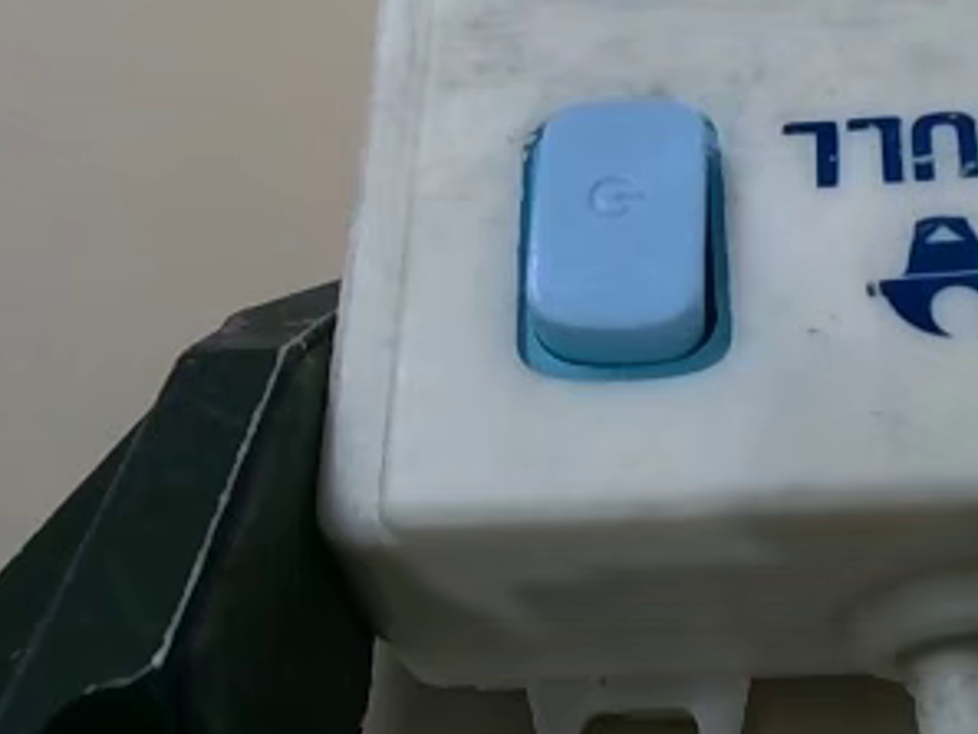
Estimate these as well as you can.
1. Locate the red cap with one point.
I'd need a view that shows the red cap, and this one doesn't.
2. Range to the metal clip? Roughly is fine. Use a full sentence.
I can't see the metal clip here.
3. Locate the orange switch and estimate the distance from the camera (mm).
I'd need a view that shows the orange switch, and this one doesn't.
4. Give the pixel coordinates of a blue switch.
(x=617, y=235)
